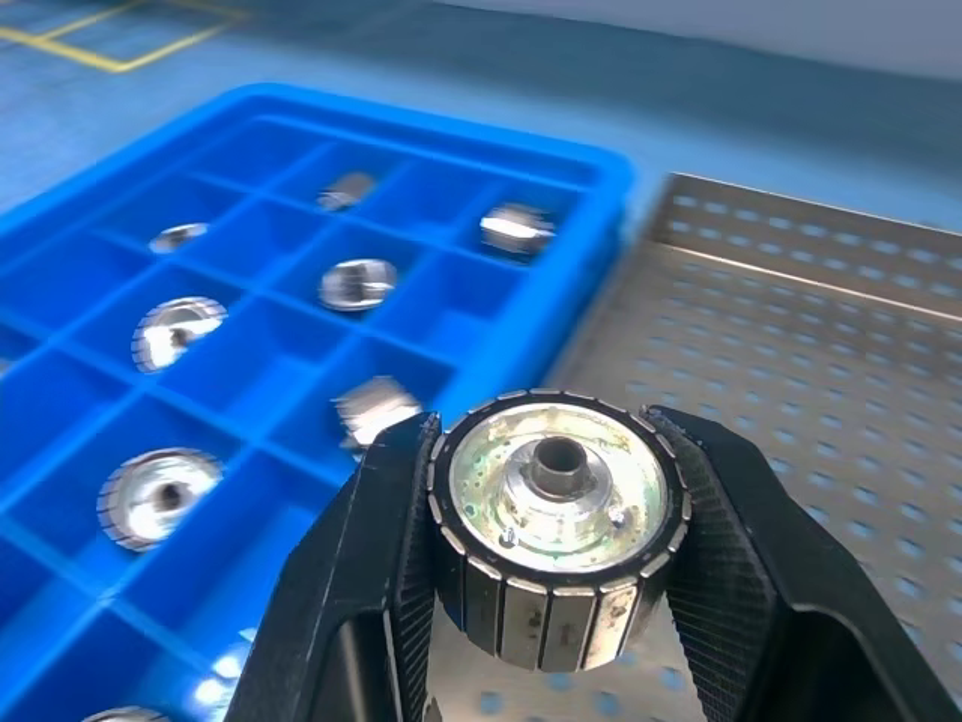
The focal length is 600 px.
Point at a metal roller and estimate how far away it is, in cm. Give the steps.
Location: (559, 503)
Opposite edges: (559, 393), (559, 671)
Size in the image = 671 - 393 = 278 px
True size ≈ 3.7 cm
Depth = focal length × true size / size in the image = 600 × 3.7 / 278 = 8.0 cm
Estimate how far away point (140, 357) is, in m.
0.26
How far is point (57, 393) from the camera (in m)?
0.24
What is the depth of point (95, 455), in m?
0.21
